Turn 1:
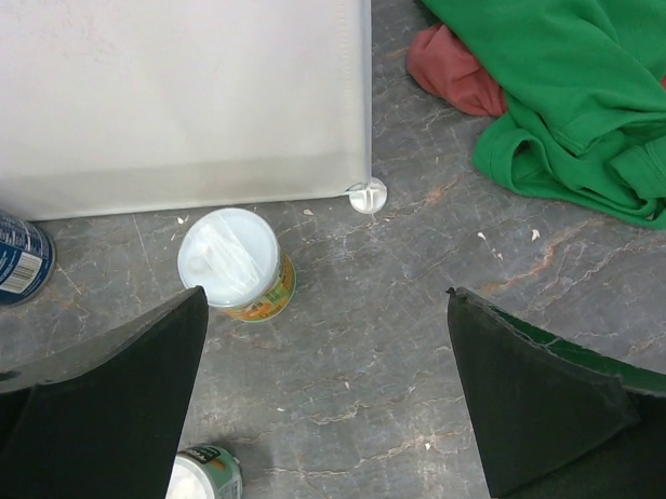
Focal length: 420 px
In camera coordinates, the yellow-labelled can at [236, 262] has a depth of 30 cm.
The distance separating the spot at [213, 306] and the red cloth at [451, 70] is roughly 30 cm.
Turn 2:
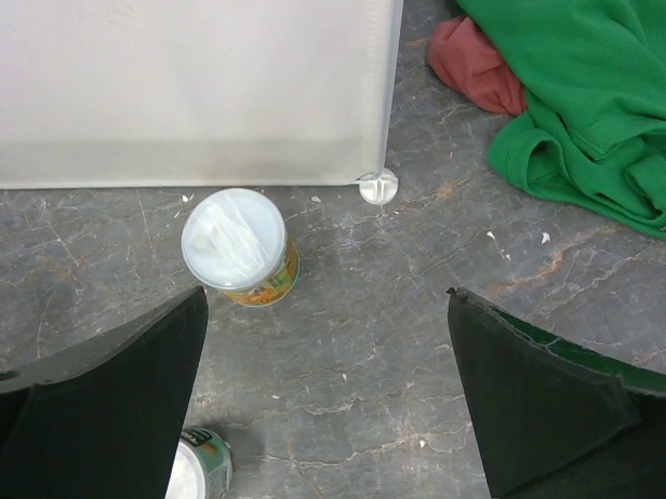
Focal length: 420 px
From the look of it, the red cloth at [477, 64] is 38 cm from the camera.
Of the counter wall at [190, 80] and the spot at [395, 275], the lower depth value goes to the counter wall at [190, 80].
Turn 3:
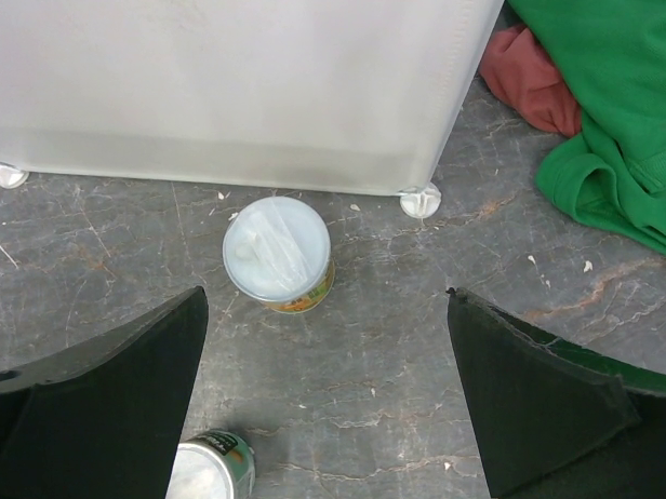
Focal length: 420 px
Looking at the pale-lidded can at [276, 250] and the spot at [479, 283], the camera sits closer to the pale-lidded can at [276, 250].
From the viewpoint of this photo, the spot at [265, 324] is 36 cm away.
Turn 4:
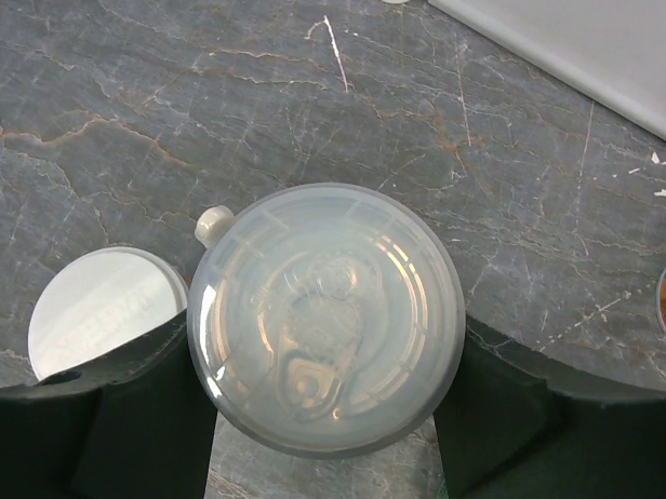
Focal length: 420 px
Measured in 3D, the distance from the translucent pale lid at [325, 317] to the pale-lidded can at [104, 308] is 12 cm.
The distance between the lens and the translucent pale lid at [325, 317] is 10 cm.
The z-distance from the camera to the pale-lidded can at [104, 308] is 17 cm.
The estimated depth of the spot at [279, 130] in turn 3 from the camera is 29 cm.
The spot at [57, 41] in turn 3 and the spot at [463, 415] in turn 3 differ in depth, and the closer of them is the spot at [57, 41] in turn 3.
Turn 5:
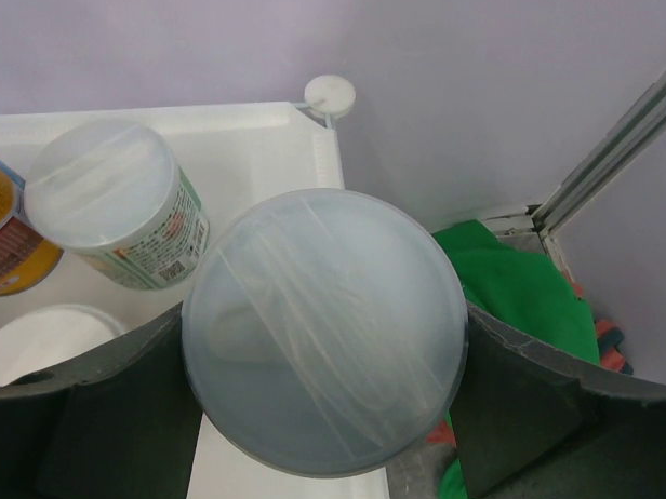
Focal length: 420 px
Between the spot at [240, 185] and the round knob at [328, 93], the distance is 9 cm.
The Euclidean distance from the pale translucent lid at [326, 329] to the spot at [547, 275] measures 48 cm.
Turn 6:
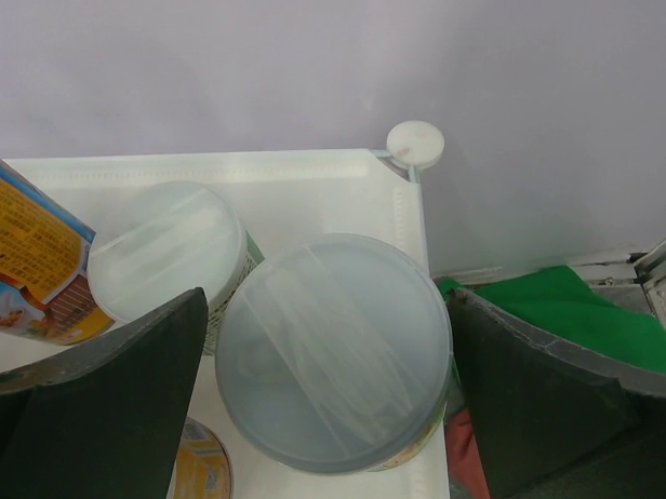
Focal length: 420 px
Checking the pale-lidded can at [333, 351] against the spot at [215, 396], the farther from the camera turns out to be the spot at [215, 396].
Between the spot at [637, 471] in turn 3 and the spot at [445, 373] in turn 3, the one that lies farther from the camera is the spot at [445, 373] in turn 3.
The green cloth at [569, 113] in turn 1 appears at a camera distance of 34 cm.
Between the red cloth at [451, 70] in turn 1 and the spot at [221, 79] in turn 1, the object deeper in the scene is the red cloth at [451, 70] in turn 1.
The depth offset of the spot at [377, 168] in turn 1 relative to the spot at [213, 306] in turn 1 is 11 cm.
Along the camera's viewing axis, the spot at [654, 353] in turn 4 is 23 cm out.
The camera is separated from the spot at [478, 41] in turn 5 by 33 cm.
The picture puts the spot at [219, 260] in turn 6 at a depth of 17 cm.
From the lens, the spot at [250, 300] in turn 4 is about 10 cm away.
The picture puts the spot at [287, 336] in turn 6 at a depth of 13 cm.
